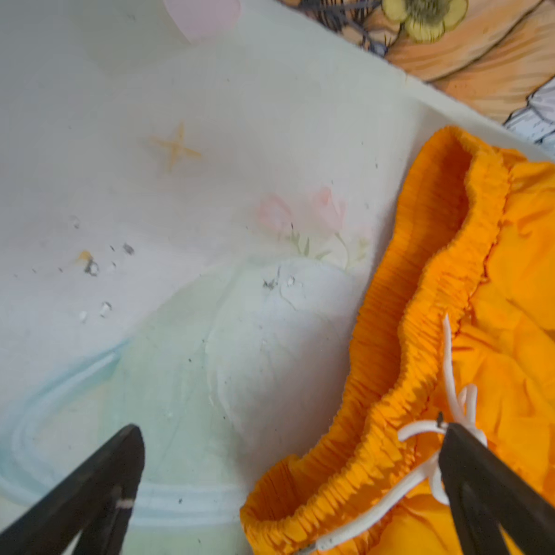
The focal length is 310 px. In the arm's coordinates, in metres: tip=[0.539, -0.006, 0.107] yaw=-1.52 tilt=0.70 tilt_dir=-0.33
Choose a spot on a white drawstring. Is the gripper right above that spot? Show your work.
White drawstring: at (451, 370)
Going straight down, the gripper lands at: (242, 389)
Offset right in the picture: about 0.120 m
Offset up in the picture: about 0.009 m
Picture right, in the arm's axes = (cos(yaw), sin(yaw)) = (cos(-1.52), sin(-1.52)) = (0.051, -0.999)
Picture up, in the arm's axes = (-sin(yaw), cos(yaw)) = (0.999, 0.051)
Move = offset right * picture right + offset up * picture up = 0.120 * (0.051, -0.999) + 0.009 * (0.999, 0.051) = (0.015, -0.119) m
Target = tip + move = (0.539, -0.006) + (0.015, -0.119) = (0.554, -0.125) m
Length of the move = sqrt(0.015^2 + (-0.119)^2) = 0.120 m
Lined up (within 0.02 m)? 0.120 >= 0.02, so no
